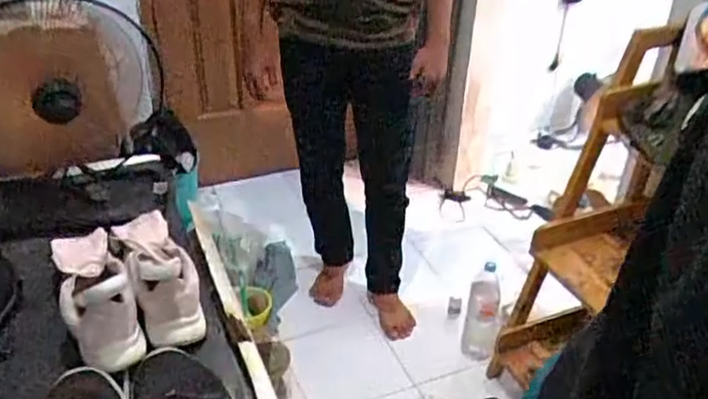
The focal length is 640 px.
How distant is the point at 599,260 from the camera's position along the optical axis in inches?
56.65

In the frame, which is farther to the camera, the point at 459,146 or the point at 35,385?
the point at 459,146

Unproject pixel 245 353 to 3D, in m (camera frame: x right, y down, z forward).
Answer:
(-0.163, 0.232, 0.968)

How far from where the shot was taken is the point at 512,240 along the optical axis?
7.403 feet

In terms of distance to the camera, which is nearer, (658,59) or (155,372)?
(155,372)

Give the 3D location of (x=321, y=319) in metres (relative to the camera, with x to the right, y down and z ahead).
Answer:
(-0.094, 0.347, 1.854)

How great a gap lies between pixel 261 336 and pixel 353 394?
30.0 cm

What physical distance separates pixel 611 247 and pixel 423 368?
2.005 feet

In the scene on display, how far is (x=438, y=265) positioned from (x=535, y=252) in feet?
2.13

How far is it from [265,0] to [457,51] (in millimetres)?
687

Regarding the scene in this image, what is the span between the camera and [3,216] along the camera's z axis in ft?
3.73

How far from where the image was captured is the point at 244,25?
1.83 meters

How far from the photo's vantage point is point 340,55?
5.052 ft

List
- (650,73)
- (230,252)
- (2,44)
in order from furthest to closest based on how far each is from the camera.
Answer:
1. (230,252)
2. (650,73)
3. (2,44)

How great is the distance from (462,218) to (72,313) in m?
1.68

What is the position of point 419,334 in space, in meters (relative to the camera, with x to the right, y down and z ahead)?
(0.191, 0.393, 1.872)

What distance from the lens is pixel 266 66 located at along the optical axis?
1.61 meters

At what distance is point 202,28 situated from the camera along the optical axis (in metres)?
2.15

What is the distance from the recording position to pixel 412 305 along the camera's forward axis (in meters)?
1.97

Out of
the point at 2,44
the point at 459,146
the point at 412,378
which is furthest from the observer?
the point at 459,146

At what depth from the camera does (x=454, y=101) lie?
2181mm

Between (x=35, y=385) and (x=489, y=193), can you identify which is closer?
(x=35, y=385)

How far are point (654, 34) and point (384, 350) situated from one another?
3.411 feet
